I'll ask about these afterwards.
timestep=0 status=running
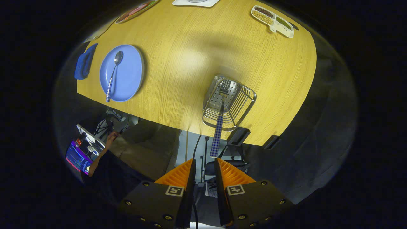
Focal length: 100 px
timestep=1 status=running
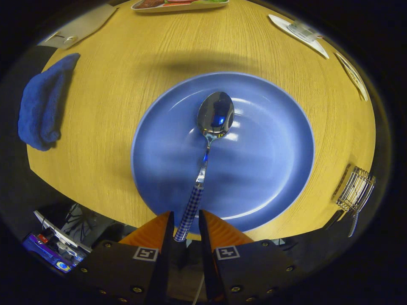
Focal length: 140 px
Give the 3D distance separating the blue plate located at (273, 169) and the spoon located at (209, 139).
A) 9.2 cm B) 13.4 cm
A) 9.2 cm
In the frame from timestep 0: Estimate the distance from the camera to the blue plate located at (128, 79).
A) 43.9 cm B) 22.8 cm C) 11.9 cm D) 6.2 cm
B) 22.8 cm
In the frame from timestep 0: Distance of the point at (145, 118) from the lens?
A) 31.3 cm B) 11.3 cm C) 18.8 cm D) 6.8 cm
A) 31.3 cm
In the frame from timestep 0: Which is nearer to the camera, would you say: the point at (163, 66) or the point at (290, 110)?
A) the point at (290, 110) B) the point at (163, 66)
B) the point at (163, 66)
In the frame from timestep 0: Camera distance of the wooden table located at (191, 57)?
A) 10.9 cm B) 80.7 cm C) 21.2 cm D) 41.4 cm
C) 21.2 cm
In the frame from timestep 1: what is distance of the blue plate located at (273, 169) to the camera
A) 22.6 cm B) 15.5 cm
B) 15.5 cm
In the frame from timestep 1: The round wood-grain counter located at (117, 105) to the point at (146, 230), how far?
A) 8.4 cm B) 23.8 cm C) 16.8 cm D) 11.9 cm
C) 16.8 cm
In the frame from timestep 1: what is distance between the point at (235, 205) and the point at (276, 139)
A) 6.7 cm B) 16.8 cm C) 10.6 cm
C) 10.6 cm
